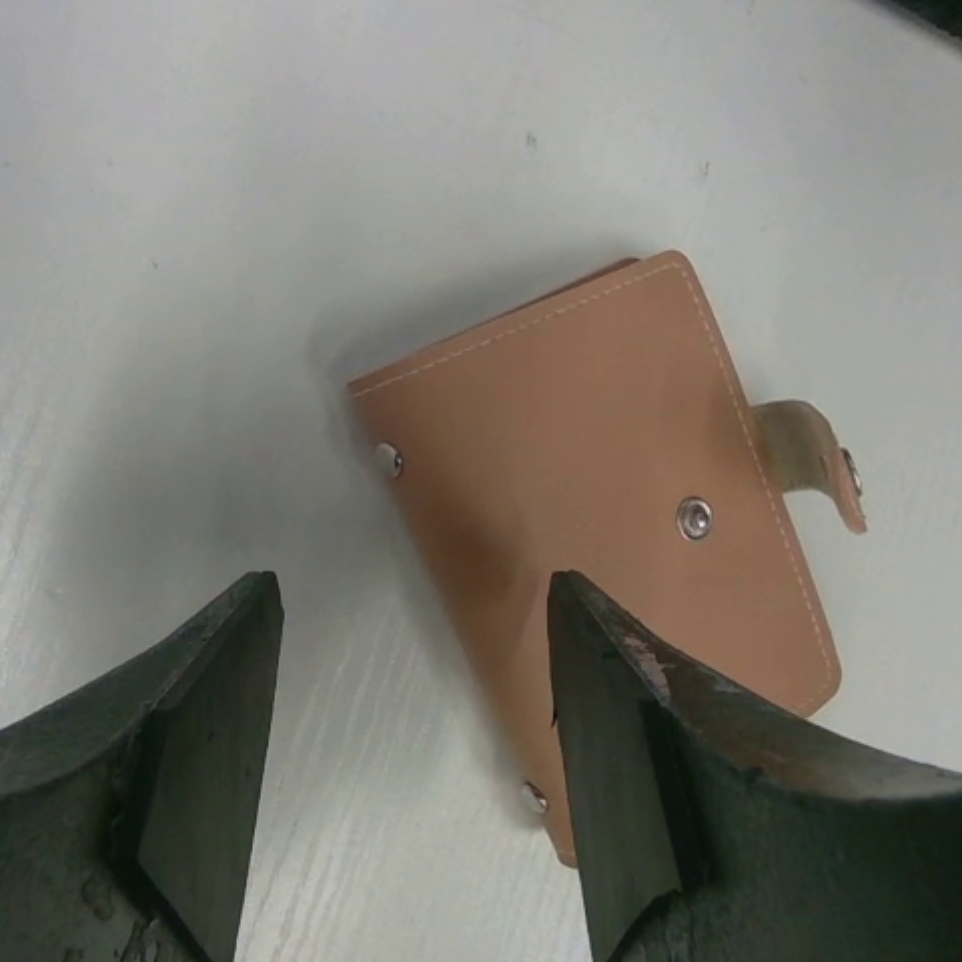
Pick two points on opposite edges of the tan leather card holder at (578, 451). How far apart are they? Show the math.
Physical size: about 8.0 cm
Edge pixels: (455, 625), (839, 448)
Size in the image = sqrt((839 - 455)^2 + (625 - 448)^2) = 423 px
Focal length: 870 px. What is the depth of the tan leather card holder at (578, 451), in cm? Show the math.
Distance = focal length * physical size / size in the image = 870 * 8.0 / 423 = 16.5 cm
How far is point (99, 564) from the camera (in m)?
0.15
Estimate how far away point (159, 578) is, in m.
0.15
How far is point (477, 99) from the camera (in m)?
0.18
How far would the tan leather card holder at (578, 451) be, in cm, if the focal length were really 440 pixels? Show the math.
Distance = focal length * physical size / size in the image = 440 * 8.0 / 423 = 8.3 cm
